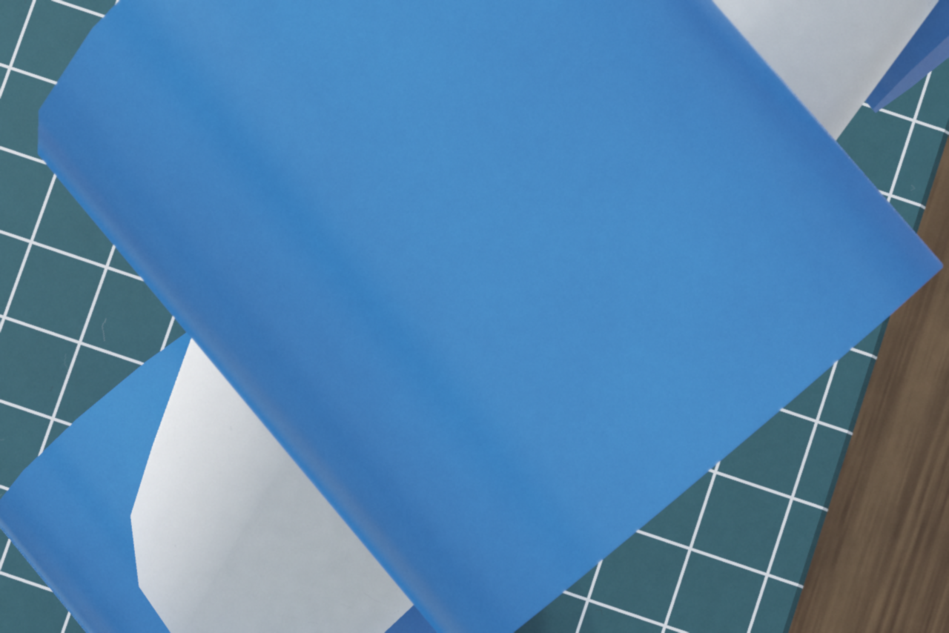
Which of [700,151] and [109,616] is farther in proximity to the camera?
[109,616]

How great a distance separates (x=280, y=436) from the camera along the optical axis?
396 millimetres

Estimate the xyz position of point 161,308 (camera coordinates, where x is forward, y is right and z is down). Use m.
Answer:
(0.869, -0.103, -0.003)

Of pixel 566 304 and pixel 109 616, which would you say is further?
pixel 109 616

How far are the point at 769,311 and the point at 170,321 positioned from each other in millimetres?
530

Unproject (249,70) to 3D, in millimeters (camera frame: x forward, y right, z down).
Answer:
(362, -31, -34)

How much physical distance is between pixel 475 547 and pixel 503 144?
0.186 feet

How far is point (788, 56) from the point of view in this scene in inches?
16.04

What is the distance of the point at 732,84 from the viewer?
0.375m

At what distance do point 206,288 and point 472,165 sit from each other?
4.7 cm

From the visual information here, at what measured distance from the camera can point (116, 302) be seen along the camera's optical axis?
870mm

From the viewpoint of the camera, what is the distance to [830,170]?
0.378 metres

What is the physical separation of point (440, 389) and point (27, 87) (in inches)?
21.38

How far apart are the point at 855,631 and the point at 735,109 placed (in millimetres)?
1274

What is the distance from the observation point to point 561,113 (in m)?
0.359

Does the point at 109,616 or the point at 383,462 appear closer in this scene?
the point at 383,462

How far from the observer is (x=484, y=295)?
35.6 cm

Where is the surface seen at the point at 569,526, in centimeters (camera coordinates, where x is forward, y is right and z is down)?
(35.8, 1.3, 2.9)

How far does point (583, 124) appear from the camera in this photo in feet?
1.178

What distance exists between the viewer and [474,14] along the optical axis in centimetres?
36.0

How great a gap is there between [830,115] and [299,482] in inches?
4.35
